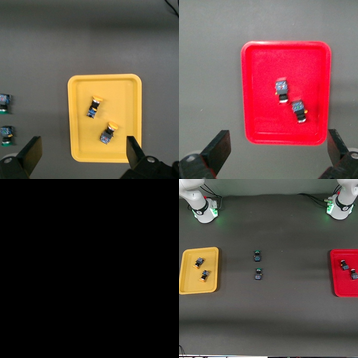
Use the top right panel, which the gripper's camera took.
the red tray near 258,123 forward separation from fingertips along the approach axis	15.3 inches.
left/right shift for the red tray near 258,123	Left: 3.8 inches.
